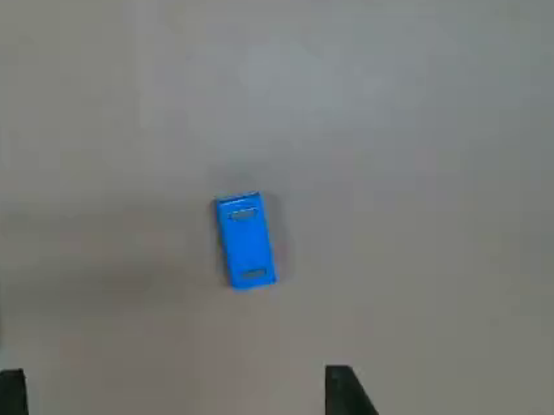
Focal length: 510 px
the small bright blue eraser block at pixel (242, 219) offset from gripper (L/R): 4.6 centimeters right
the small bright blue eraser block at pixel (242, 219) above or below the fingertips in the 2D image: above
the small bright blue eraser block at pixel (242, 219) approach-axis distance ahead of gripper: 43.0 centimeters
